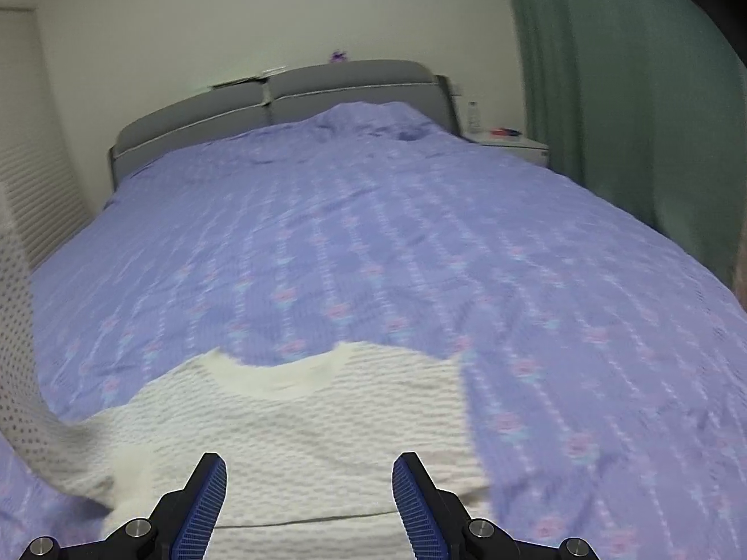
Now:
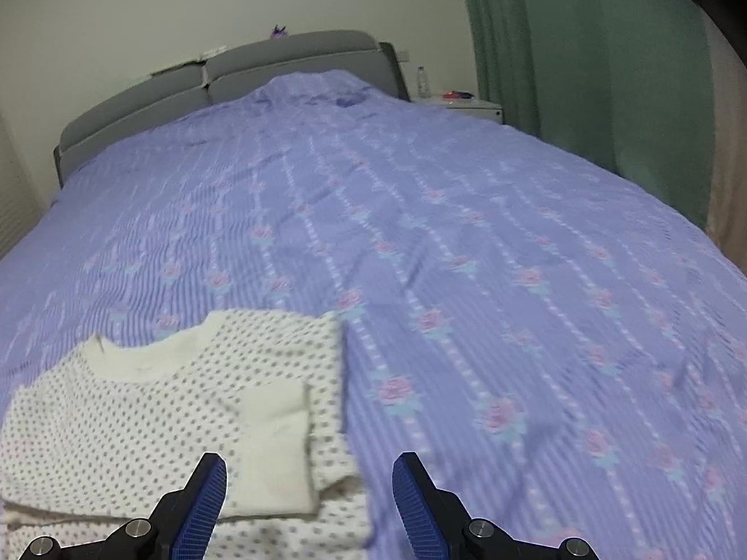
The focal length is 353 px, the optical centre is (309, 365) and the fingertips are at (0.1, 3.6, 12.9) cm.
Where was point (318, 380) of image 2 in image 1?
[453, 410]
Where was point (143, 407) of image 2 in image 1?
[286, 424]
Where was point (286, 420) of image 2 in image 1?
[427, 443]
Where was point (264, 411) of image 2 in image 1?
[407, 434]
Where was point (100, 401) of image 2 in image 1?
[235, 414]
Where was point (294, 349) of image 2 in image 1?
[428, 384]
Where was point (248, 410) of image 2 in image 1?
[392, 432]
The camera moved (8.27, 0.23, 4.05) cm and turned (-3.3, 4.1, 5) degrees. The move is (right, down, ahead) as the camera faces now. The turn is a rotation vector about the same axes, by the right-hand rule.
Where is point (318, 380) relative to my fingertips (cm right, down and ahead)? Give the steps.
Match in image 1: (453, 410)
Lens distortion: too large to triangulate
Depth ≈ 21.1 cm
Right of the camera = (x - centre x) · depth / focal length = (318 - 309) · 21.1 / 353 = 0.5 cm
Down from the camera = (y - centre y) · depth / focal length = (380 - 365) · 21.1 / 353 = 0.9 cm
From the fingertips = (right, down, depth) - fingertips = (0.5, 0.9, 21.1) - (0.1, 3.6, 12.9) = (0.4, -2.7, 8.2) cm
Would the fingertips close on that exact spot? no
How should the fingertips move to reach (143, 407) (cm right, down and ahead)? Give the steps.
Match in image 1: (286, 424)
Lens distortion: too large to triangulate
Depth ≈ 22.3 cm
Right of the camera ≈ -11.5 cm
Down from the camera ≈ 3.0 cm
From the fingertips = (right, down, depth) - fingertips = (-11.5, 3.0, 22.3) - (0.1, 3.6, 12.9) = (-11.6, -0.6, 9.4) cm
Would the fingertips close on that exact spot? no
